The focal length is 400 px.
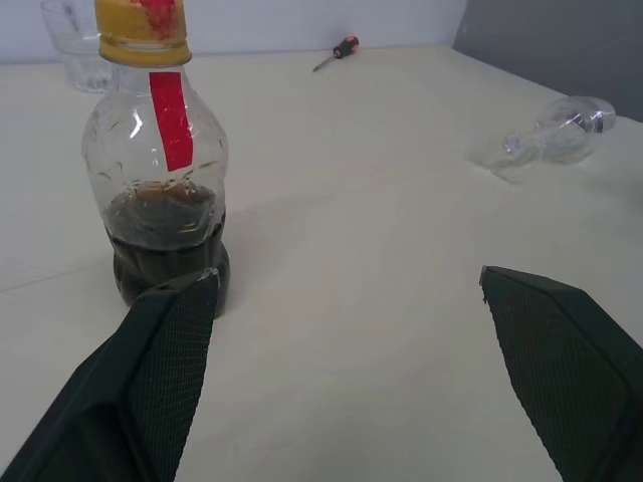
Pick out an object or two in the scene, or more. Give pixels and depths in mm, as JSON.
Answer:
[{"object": "dark drink", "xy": [166, 242], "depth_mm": 176}]

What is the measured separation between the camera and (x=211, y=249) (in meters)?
0.195

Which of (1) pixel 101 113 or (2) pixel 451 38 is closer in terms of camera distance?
(1) pixel 101 113

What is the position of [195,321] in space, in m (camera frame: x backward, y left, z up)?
(-0.086, 0.027, -0.017)

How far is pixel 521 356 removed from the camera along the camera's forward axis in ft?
0.273

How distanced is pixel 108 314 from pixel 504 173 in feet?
1.254

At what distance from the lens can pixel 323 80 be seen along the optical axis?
56.7 cm

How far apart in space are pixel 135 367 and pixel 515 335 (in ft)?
0.248

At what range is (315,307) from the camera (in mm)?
242

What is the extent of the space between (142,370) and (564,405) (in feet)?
0.237

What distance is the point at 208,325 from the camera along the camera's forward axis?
9.4cm

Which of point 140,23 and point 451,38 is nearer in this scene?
point 140,23

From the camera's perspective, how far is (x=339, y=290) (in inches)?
10.05

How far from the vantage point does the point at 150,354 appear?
0.209 feet

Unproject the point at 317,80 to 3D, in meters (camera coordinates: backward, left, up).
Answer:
(-0.564, 0.003, 0.236)

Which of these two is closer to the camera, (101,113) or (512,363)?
(512,363)

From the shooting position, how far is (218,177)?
0.176 m

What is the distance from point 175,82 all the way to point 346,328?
0.516ft
